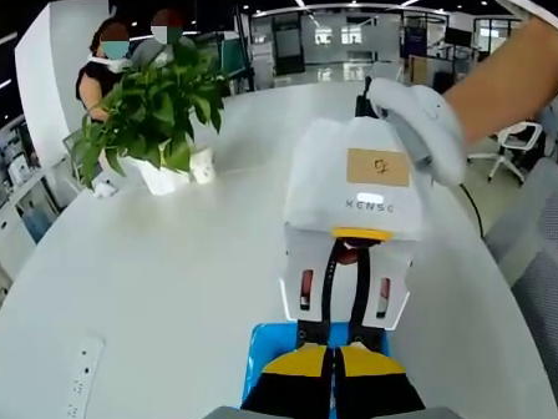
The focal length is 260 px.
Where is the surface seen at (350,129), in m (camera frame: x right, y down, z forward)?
(0.031, -0.037, 0.112)

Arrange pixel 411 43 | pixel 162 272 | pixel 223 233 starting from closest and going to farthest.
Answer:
1. pixel 162 272
2. pixel 223 233
3. pixel 411 43

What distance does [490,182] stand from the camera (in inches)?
60.07

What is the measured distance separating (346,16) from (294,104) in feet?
16.532

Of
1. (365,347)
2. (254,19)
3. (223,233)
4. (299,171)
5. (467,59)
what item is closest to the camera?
(299,171)

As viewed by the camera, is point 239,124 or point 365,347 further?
point 239,124

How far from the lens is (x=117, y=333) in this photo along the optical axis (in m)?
0.299

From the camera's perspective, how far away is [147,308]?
1.080 feet

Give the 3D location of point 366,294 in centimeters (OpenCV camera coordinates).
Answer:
(5.4, 5.4, 15.2)

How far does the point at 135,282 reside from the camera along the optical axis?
0.376m

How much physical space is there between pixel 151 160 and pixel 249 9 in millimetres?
6060

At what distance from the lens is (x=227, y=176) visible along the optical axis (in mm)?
603

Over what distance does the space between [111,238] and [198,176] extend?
0.824 feet

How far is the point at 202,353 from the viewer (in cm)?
26.3

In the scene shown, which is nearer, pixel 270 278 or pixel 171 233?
pixel 270 278

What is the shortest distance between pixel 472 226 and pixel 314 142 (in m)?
0.359

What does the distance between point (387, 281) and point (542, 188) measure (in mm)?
294

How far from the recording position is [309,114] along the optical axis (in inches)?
36.42

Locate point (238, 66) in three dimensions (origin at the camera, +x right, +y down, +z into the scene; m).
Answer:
(-0.298, -0.914, 1.510)

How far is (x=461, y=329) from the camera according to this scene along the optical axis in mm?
213

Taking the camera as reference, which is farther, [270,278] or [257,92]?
[257,92]

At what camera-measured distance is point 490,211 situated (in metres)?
1.287

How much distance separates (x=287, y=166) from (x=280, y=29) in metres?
5.676
